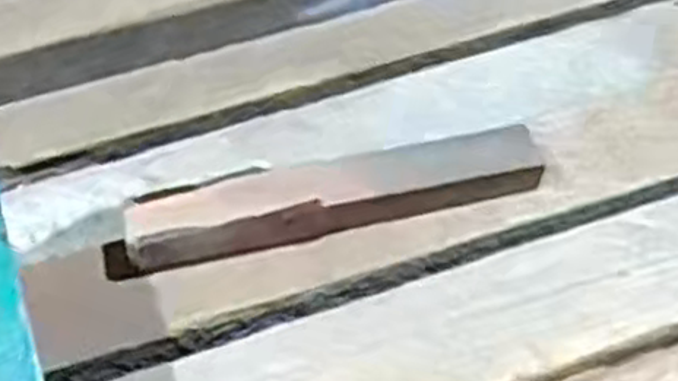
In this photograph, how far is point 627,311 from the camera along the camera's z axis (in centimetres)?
54.9

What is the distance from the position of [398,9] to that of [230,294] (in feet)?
0.936

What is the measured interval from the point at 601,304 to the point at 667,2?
0.861 feet

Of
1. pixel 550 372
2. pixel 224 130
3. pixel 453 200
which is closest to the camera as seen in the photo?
pixel 550 372

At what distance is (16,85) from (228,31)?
0.519ft

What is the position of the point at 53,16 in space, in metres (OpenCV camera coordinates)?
(-0.215, -0.131, 0.761)

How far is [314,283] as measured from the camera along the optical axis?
1.862ft

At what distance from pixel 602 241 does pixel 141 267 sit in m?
0.251

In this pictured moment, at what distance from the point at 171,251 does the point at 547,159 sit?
22.7cm

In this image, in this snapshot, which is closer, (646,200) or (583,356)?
(583,356)

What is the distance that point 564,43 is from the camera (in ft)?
2.268

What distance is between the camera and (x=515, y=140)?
0.609m

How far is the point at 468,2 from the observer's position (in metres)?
0.739

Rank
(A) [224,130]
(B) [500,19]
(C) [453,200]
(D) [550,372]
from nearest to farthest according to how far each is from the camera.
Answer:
(D) [550,372] → (C) [453,200] → (A) [224,130] → (B) [500,19]

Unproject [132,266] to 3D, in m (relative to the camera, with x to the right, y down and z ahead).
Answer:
(-0.112, 0.041, 0.557)

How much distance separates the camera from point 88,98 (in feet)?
2.151

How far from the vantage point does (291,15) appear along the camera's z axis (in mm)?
766

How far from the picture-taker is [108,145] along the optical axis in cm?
65.0

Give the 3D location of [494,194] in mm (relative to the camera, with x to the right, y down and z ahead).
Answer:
(86, 2, 586)

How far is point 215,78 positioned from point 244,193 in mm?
147

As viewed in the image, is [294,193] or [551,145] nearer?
[294,193]

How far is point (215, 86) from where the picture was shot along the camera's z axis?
679mm

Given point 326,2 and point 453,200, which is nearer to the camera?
point 453,200
